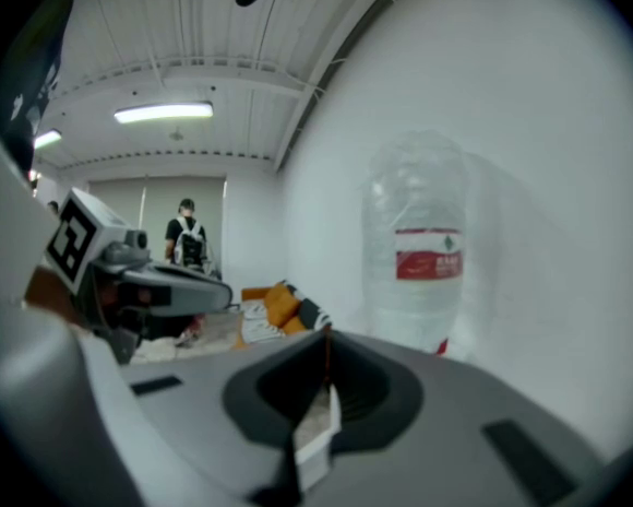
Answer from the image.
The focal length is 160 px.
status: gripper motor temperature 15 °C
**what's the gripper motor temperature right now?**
the gripper motor is at 15 °c.

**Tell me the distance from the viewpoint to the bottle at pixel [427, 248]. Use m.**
Roughly 0.27 m.

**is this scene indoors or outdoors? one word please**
indoors

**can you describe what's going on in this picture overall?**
it's a fisheye view of a white room with ceiling lights, looking past a grey and black gripper. a clear plastic container with a red and white label is by the wall on the right. in the background there's a person with their back to the camera, plus some orange cushions and black and white fabric.

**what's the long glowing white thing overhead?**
a ceiling light

